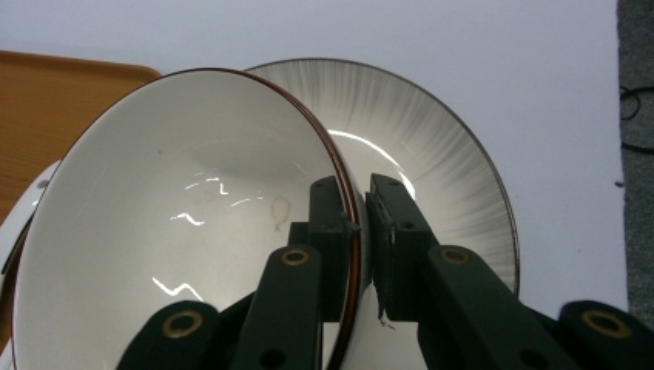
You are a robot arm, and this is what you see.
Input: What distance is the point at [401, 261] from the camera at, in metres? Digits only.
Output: 0.075
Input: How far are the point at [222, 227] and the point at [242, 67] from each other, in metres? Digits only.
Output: 0.114
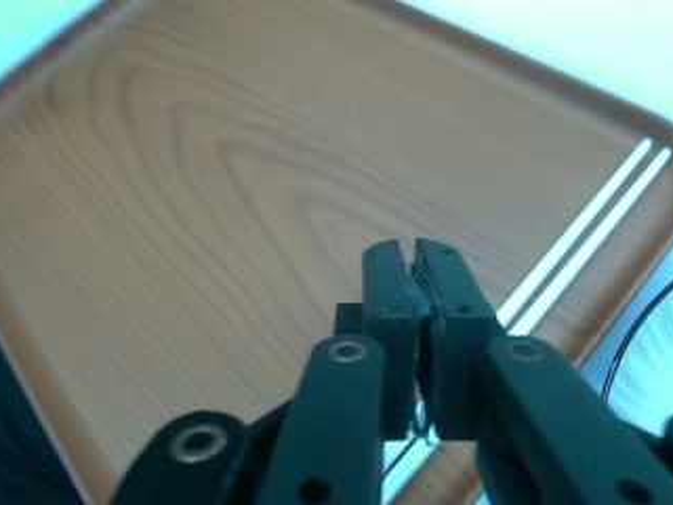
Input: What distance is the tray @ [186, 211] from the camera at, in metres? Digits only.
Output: 0.239
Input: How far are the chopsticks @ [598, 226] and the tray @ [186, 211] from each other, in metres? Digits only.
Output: 0.192
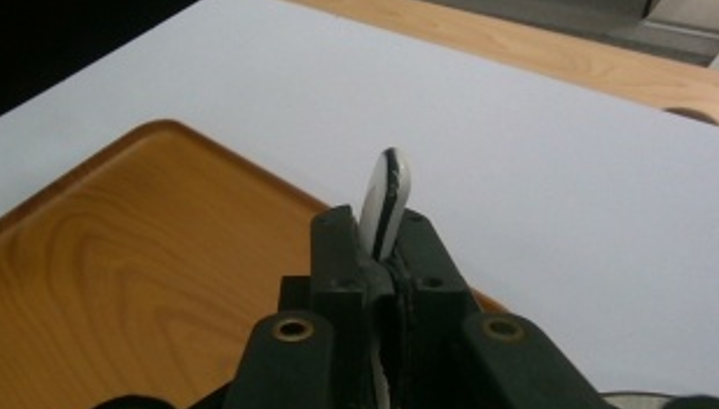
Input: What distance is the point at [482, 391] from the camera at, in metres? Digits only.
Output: 0.065
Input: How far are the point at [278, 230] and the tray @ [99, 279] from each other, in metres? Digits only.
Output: 0.131
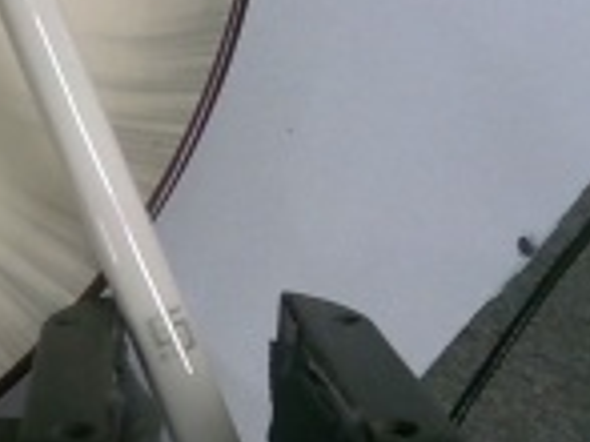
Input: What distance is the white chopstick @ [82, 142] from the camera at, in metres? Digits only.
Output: 0.105
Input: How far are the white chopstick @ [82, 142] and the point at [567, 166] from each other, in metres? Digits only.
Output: 0.091
